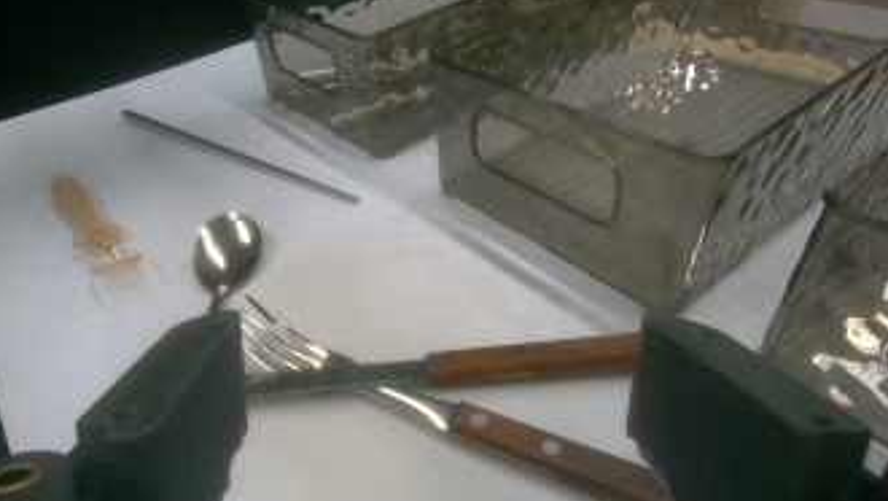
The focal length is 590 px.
> Is it the fork at 579,467 or the knife at 596,354 that's closer to the camera?
The fork
> Tell me the distance between the camera and the spoon at 227,246.
30.1 centimeters
> Grasp planning: width of the spoon at 227,246?
4.1 centimeters
